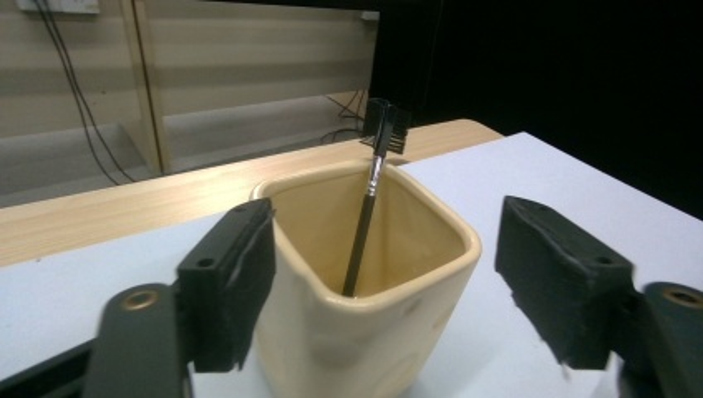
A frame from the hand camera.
The distance of the thin brush at pixel 368,206 from point 312,332 is about 3.0 inches.
The image puts point 410,58 at a depth of 52.3 inches.
The thin brush at pixel 368,206 is at a depth of 7.2 inches.
The camera's distance to point 203,115 comes out to 57.9 inches.
The distance between the lens and point 592,203 is 16.5 inches.
Between point 410,58 and point 431,35, the distance is 4.3 inches.
